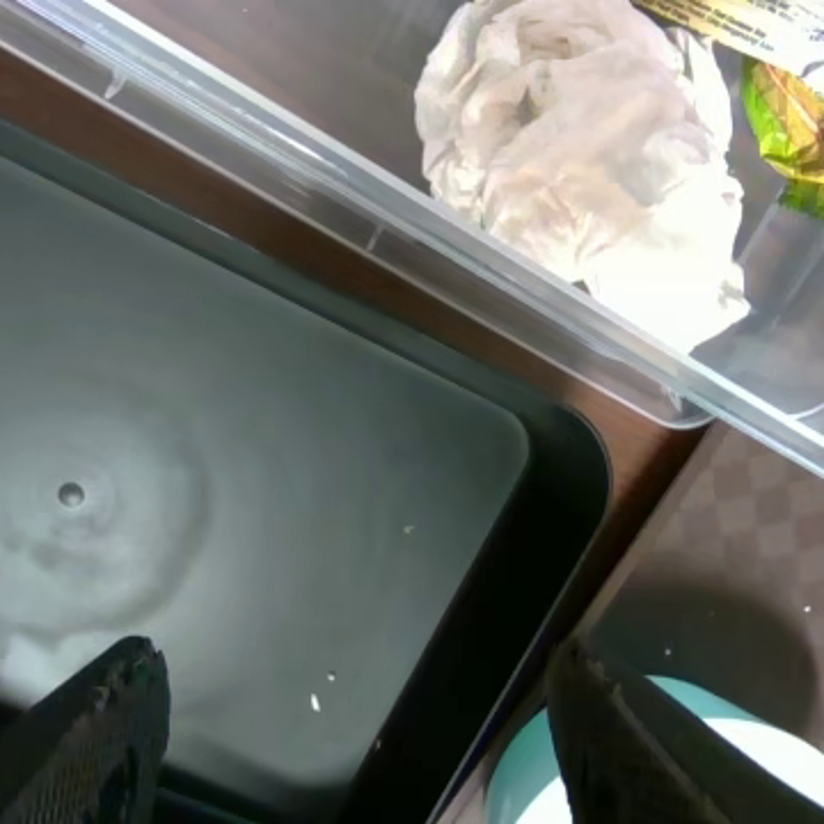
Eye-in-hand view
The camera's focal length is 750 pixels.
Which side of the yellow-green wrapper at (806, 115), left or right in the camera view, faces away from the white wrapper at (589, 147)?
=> right
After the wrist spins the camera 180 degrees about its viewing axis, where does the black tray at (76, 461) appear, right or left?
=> right
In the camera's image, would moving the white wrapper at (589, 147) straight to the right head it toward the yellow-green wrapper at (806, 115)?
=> yes
